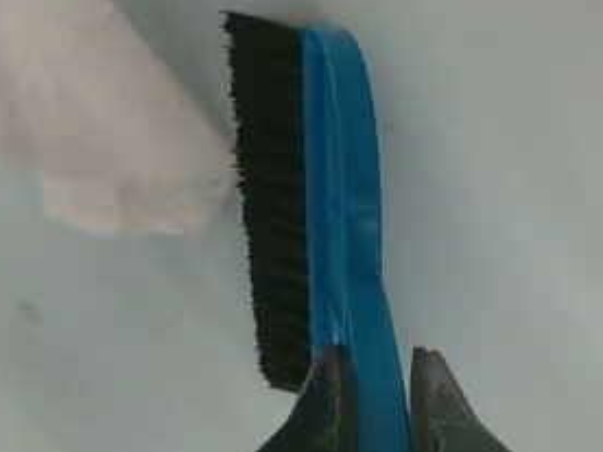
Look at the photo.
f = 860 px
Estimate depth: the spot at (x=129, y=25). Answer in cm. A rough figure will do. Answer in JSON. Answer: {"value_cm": 23}
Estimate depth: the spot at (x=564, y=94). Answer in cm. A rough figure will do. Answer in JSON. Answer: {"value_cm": 19}
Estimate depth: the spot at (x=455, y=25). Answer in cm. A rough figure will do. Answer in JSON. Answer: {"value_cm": 20}
